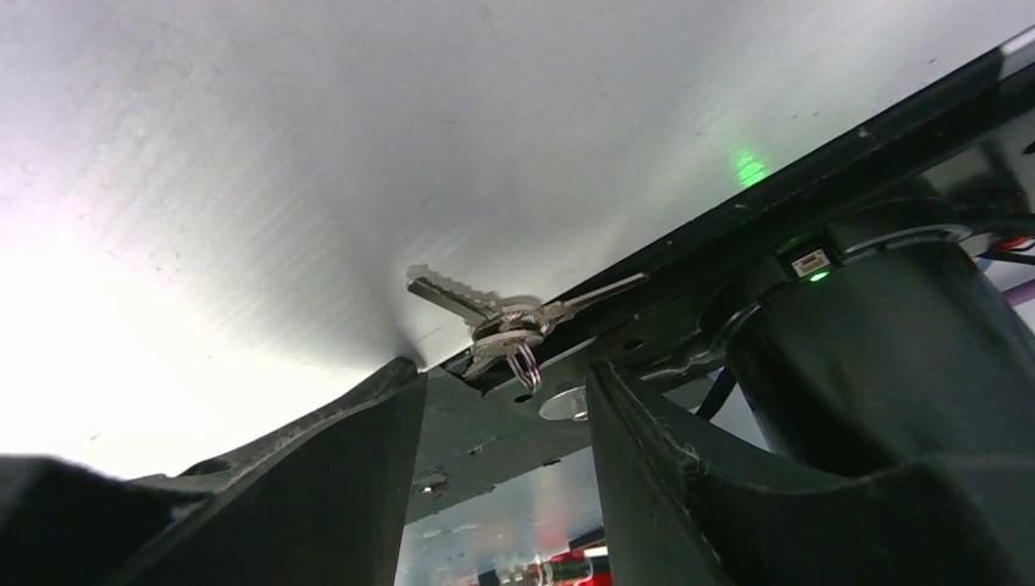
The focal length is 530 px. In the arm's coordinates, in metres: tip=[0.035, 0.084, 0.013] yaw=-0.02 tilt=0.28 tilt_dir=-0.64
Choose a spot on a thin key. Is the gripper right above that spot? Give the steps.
Thin key: at (458, 304)
Spot straight below the gripper: (499, 343)
Offset right in the picture ~ -0.010 m
Offset up in the picture ~ 0.029 m
Picture right, in the arm's axes = (cos(yaw), sin(yaw)) = (cos(-0.02), sin(-0.02)) = (1.000, -0.020)
Picture up, in the arm's axes = (-sin(yaw), cos(yaw)) = (0.020, 1.000)
Move = offset right * picture right + offset up * picture up = -0.010 * (1.000, -0.020) + 0.029 * (0.020, 1.000) = (-0.009, 0.029) m
New position = tip + move = (0.035, 0.084) + (-0.009, 0.029) = (0.026, 0.113) m
Length of the move = sqrt((-0.009)**2 + 0.029**2) = 0.030 m
Lined up (within 0.02 m)? 0.030 >= 0.02, so no
